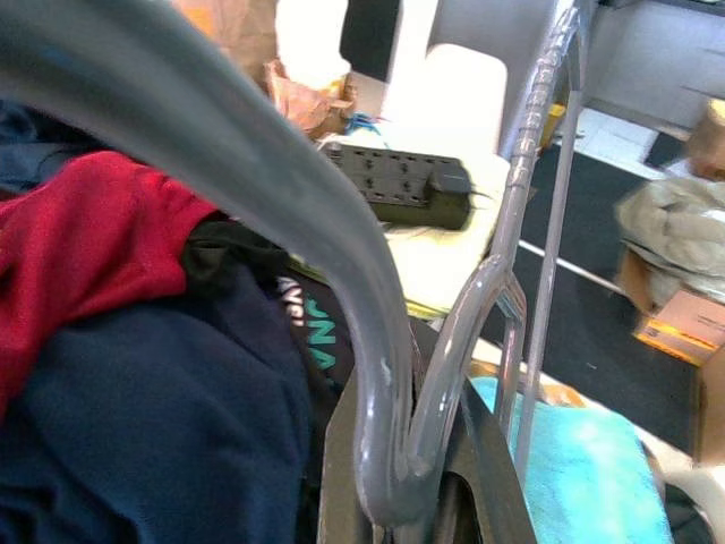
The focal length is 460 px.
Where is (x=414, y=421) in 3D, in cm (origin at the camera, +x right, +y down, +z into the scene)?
(0.7, 2.2, 6.6)

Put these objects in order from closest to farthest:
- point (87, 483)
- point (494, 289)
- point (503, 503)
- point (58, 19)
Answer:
point (58, 19) < point (503, 503) < point (494, 289) < point (87, 483)

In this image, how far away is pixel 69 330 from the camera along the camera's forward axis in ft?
0.740

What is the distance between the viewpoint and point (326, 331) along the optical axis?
0.322 meters

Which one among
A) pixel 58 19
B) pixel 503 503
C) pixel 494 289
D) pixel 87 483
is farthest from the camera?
pixel 87 483

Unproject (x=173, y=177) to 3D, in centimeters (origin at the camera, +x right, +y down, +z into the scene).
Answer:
(-1.8, -0.9, 4.3)

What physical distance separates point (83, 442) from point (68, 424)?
1.1 cm

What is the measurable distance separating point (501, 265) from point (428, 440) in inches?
1.53

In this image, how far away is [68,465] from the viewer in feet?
0.644

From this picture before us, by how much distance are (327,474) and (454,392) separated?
2.1cm

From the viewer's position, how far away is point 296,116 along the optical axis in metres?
0.589

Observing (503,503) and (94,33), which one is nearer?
(94,33)

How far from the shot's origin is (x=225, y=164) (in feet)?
0.138

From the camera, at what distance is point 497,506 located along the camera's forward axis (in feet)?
0.203

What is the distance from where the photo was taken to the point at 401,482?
2.44 inches

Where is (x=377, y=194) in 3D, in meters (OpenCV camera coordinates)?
(0.014, -0.068, 0.414)

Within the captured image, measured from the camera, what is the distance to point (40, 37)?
3.6 centimetres

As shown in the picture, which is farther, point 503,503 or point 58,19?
point 503,503

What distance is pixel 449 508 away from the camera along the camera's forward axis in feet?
0.214

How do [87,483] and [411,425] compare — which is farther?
[87,483]

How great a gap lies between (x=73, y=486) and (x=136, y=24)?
21.8cm

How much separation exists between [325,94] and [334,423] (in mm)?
581
